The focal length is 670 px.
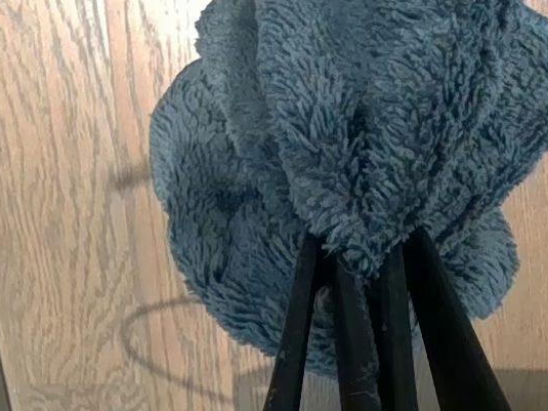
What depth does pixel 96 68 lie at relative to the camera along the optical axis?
46.8 centimetres

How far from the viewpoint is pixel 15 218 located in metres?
0.507

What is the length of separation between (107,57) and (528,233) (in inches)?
12.78

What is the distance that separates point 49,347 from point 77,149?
0.561 ft

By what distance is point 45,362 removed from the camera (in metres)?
0.548

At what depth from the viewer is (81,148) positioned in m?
0.487

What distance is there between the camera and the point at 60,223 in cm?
50.7

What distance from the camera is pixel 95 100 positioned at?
18.72 inches

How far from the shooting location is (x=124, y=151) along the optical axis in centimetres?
48.6

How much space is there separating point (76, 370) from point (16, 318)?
0.209 feet

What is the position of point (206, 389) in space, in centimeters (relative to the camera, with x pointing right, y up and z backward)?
(-5.6, -15.5, -55.0)

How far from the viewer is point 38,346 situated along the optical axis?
0.544 meters

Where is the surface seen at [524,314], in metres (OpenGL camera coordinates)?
(0.198, -0.085, -0.510)

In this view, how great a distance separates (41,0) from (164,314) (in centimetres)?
24.0

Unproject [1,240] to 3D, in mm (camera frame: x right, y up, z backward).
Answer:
(-205, -27, -513)

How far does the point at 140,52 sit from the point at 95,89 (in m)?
0.041

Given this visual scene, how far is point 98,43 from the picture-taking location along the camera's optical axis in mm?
462

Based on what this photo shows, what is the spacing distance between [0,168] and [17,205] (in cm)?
2.9
